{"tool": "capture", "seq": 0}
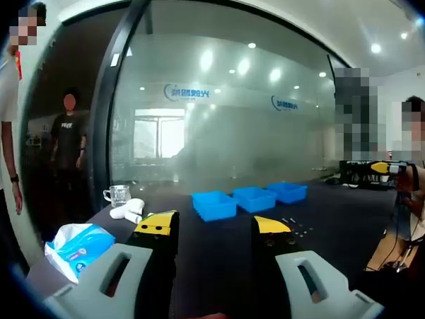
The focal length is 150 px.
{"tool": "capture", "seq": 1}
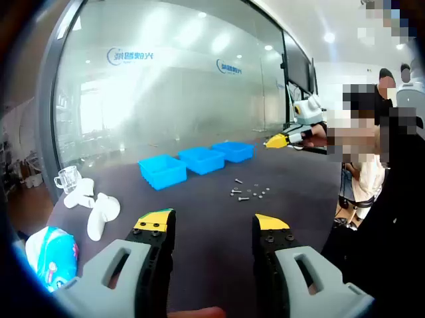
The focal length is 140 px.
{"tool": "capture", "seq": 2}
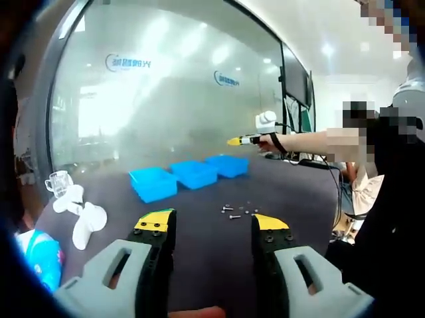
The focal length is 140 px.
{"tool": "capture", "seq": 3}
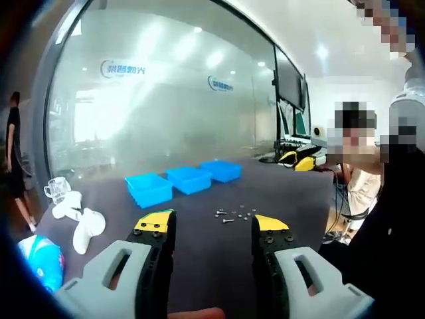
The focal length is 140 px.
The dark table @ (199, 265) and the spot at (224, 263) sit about 0.040 m from each other.
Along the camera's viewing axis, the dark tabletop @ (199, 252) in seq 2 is 0.187 m out.
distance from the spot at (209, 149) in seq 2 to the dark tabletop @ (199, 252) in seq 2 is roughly 0.706 m
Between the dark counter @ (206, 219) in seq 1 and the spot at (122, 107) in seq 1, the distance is 0.574 m.
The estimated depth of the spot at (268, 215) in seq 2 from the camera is 0.285 m.
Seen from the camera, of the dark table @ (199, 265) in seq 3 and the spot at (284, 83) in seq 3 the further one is the spot at (284, 83) in seq 3.
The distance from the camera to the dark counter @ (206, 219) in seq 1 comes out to 0.253 m.
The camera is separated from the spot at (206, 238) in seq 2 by 0.223 m.
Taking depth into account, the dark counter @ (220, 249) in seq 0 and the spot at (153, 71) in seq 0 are 0.834 m apart.
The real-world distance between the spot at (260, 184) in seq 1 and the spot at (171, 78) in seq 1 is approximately 0.635 m.
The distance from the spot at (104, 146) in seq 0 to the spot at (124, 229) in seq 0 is 0.437 m.
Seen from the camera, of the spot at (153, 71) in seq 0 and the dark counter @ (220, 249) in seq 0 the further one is the spot at (153, 71) in seq 0.
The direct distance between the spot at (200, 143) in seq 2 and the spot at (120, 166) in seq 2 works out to 0.465 m.
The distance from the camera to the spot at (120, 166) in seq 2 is 0.533 m.
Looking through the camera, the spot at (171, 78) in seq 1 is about 0.617 m away.
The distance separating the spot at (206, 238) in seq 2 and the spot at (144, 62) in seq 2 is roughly 0.742 m.
